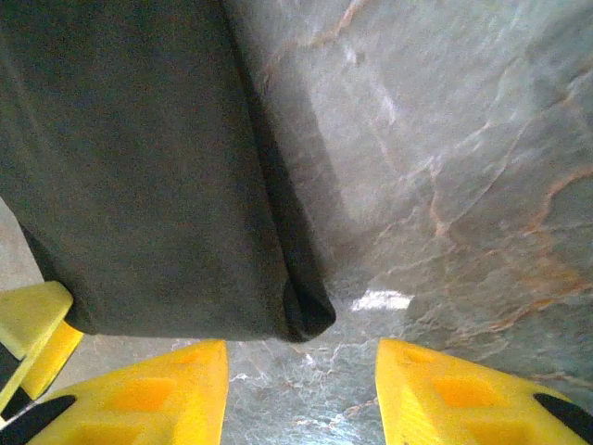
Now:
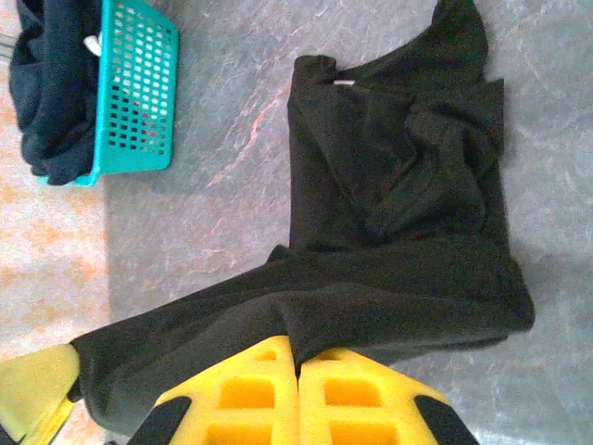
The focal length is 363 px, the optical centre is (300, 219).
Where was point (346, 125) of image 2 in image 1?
out of view
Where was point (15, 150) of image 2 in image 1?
out of view
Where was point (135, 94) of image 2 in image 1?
out of view
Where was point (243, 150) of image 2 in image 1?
out of view
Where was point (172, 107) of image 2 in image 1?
out of view
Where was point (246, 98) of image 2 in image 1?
out of view
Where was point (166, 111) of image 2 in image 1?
out of view
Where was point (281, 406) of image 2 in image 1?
on the gripper
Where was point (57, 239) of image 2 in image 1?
out of view
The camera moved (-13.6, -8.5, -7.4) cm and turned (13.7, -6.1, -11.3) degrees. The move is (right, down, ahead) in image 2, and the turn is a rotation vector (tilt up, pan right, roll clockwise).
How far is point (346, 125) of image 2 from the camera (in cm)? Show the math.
Match in image 1: out of view, so can't triangulate
Depth ≈ 25.3 cm
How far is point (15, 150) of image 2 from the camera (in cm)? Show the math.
Match in image 1: out of view, so can't triangulate
Depth ≈ 63.6 cm
